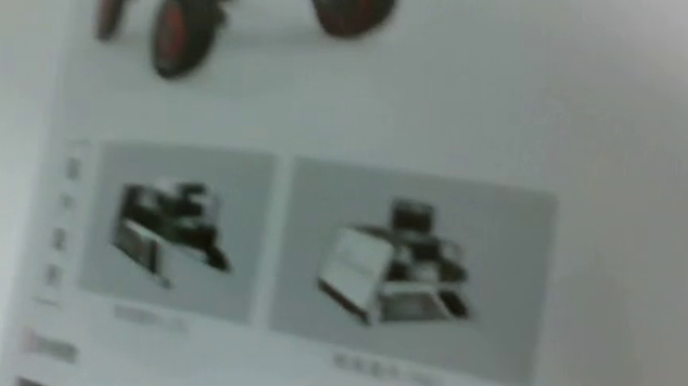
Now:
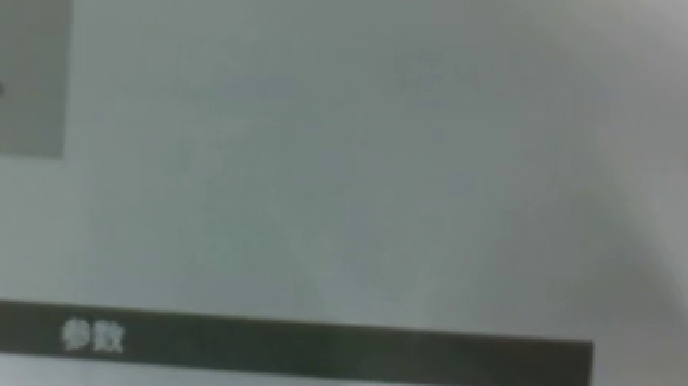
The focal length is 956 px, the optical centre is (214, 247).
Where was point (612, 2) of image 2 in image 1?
out of view
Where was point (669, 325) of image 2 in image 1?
out of view
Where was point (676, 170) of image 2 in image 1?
out of view
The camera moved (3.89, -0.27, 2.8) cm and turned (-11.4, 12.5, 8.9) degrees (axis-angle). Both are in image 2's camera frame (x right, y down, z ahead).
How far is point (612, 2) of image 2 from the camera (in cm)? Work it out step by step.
Match in image 1: out of view, so can't triangulate
Depth by eye ≈ 12.2 cm
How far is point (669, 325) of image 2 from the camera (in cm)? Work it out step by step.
Match in image 1: out of view, so can't triangulate
Depth by eye ≈ 12.4 cm
